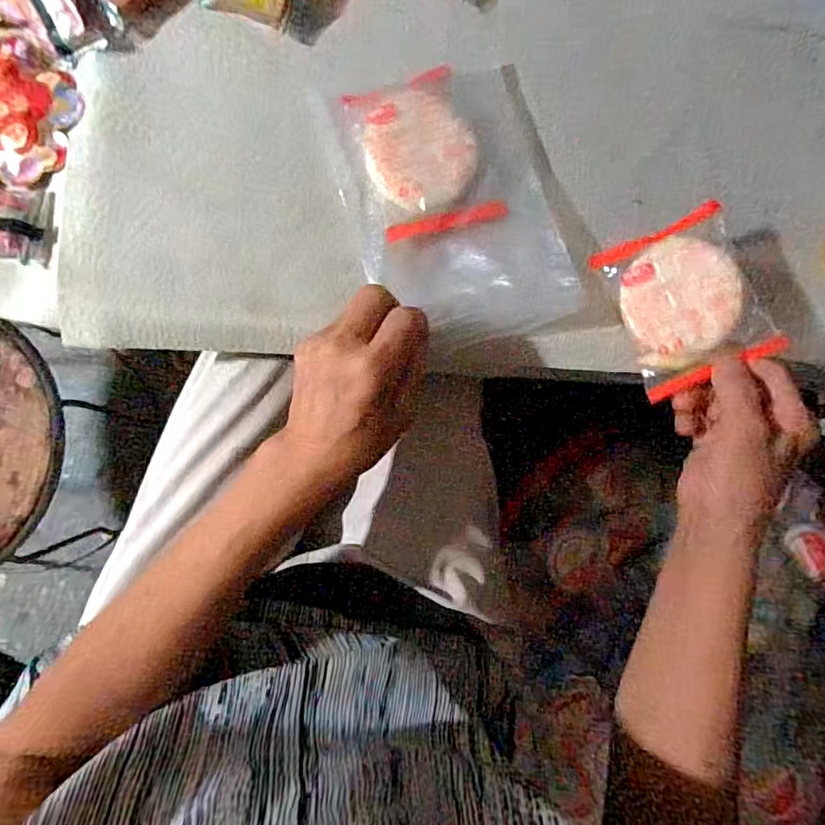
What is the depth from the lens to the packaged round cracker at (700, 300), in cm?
35.4
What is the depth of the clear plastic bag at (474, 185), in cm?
35.7
